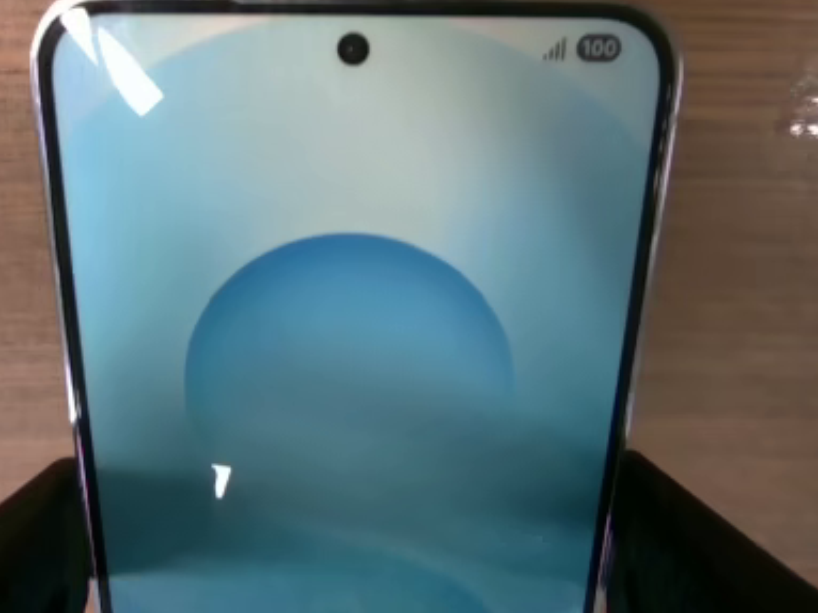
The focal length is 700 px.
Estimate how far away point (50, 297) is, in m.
0.162
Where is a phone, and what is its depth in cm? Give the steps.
Pixel: (357, 171)
Opposite edges: (63, 311), (639, 311)
Size in the image = 639 - 63 = 576 px
True size ≈ 7.1 cm
Depth = focal length × true size / size in the image = 700 × 7.1 / 576 = 8.6 cm
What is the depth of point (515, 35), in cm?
7.5
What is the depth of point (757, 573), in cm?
6.2
